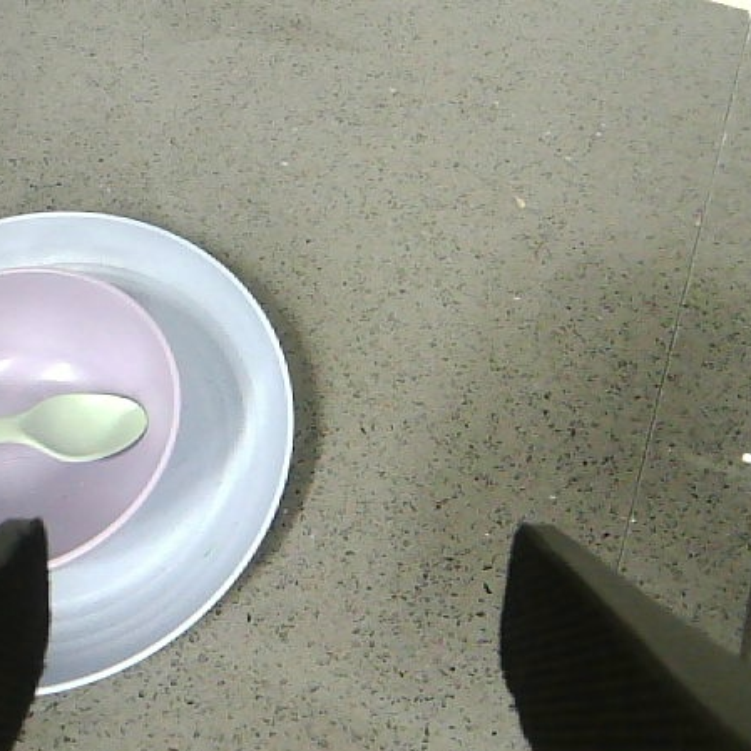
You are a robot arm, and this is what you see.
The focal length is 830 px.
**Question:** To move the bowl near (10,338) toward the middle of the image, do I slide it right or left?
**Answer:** Right

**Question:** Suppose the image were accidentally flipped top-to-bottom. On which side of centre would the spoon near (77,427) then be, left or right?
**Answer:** Left

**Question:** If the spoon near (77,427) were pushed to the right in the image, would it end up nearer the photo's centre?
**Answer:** Yes

